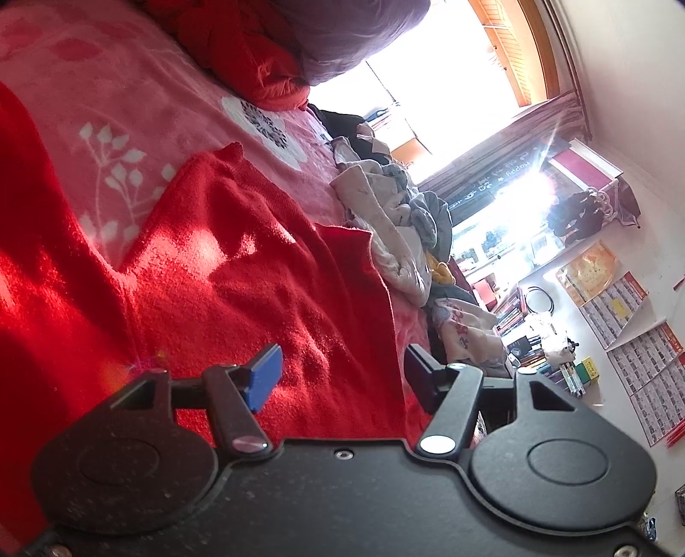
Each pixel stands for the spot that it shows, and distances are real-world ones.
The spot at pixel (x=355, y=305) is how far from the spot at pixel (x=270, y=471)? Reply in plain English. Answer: That's roughly 29.4 cm.
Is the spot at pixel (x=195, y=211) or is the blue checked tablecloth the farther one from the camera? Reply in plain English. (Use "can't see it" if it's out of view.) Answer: can't see it
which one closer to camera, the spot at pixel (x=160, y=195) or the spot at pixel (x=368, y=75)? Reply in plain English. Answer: The closer one is the spot at pixel (x=160, y=195).
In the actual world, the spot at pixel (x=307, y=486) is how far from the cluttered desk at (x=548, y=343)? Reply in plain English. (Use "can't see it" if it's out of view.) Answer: 190.3 cm
